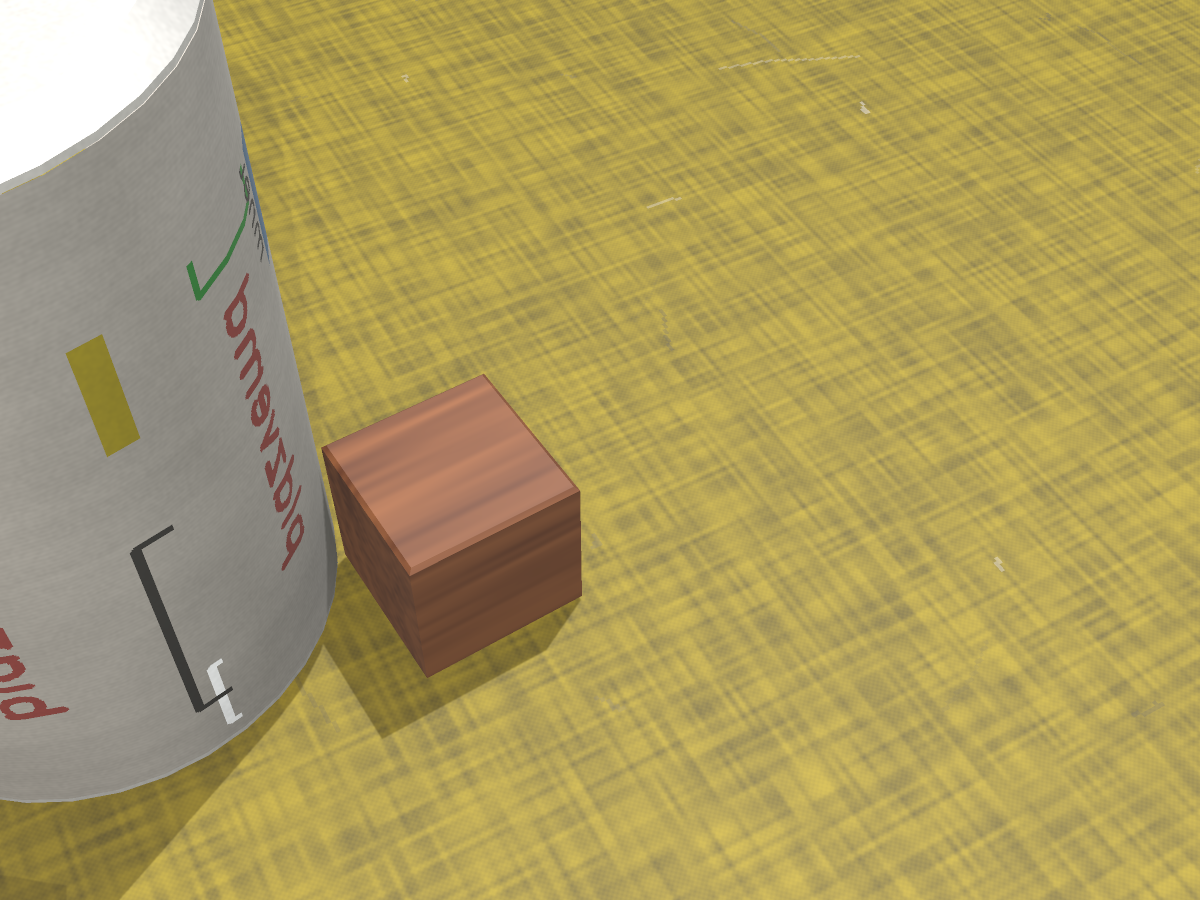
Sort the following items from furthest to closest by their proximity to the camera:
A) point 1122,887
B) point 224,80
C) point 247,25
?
1. point 247,25
2. point 1122,887
3. point 224,80

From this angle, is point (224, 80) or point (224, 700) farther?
point (224, 700)

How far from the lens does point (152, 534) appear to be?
0.171 m

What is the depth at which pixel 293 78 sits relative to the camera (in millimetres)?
320

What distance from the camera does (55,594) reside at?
16.8 cm

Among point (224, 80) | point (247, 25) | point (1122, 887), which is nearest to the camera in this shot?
point (224, 80)

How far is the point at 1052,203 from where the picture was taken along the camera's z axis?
29.2 centimetres

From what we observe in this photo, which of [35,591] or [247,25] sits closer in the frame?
[35,591]

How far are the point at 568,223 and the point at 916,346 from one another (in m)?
0.073

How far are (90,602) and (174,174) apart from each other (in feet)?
0.180

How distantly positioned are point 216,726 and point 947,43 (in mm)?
225

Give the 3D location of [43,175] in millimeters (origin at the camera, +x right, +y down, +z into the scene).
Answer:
(-51, -25, 133)

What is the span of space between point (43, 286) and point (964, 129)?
0.220 metres

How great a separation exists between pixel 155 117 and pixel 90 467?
40 millimetres

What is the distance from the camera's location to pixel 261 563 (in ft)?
0.633

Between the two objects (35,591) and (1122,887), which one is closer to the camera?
(35,591)

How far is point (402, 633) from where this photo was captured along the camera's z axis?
0.723ft

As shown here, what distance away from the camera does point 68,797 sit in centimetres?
20.1

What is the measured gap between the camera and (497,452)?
212 mm

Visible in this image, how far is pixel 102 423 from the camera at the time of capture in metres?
0.155

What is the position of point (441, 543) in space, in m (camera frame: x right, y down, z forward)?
(-0.022, 0.013, 0.201)

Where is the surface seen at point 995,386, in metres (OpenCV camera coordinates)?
(0.071, -0.011, 0.259)

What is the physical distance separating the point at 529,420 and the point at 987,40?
154 mm
